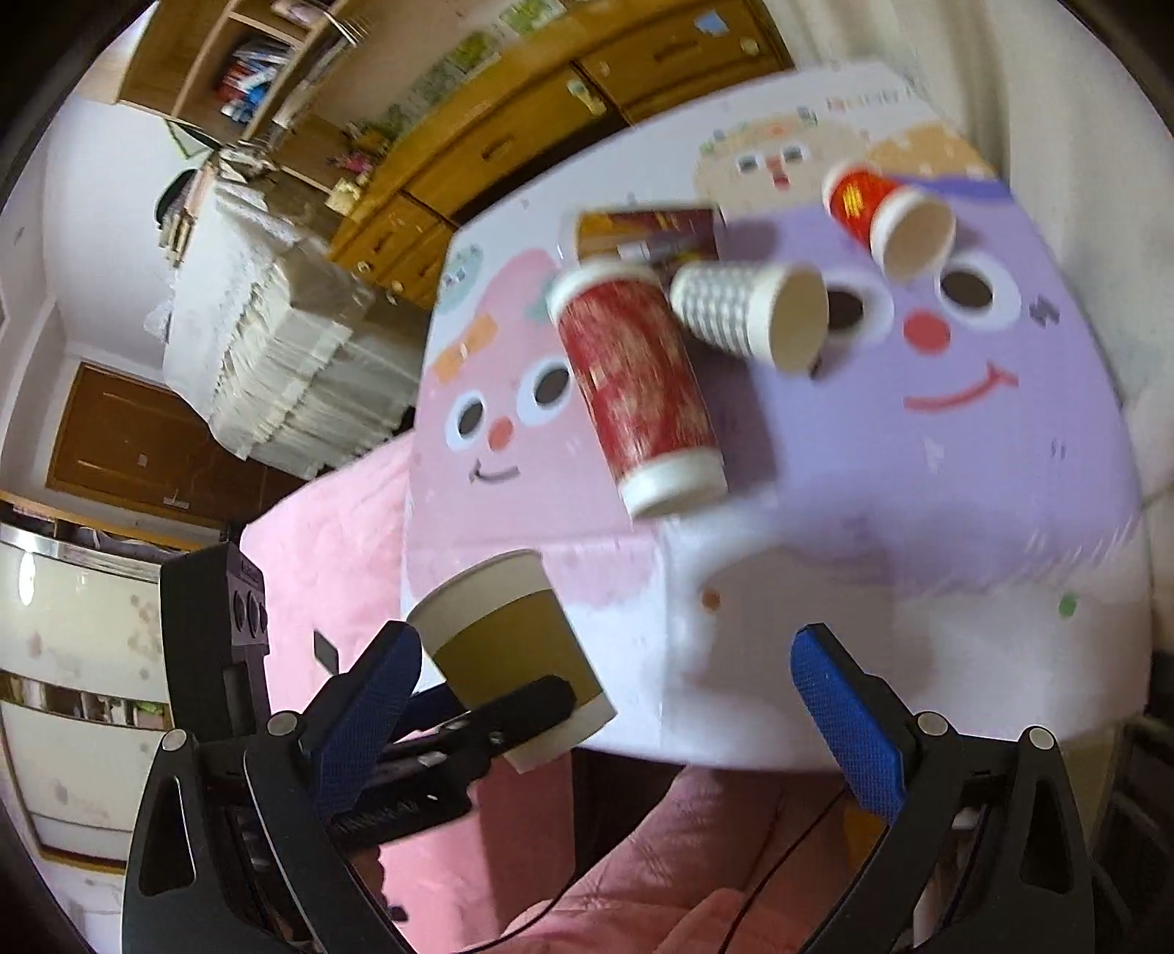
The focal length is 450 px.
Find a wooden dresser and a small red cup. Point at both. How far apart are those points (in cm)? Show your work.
Wooden dresser: pixel (470, 144), depth ≈ 81.0 cm
Small red cup: pixel (609, 306), depth ≈ 28.4 cm
Offset in the image plane ≈ 80.7 cm
Depth offset = 81.0 - 28.4 = 52.6 cm
Straight-line distance = √(offset in the image plane² + depth offset²) = √(80.7² + 52.6²) = 96.3 cm
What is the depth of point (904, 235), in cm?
21.5
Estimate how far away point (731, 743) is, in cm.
26.1
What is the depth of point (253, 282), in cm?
114.9
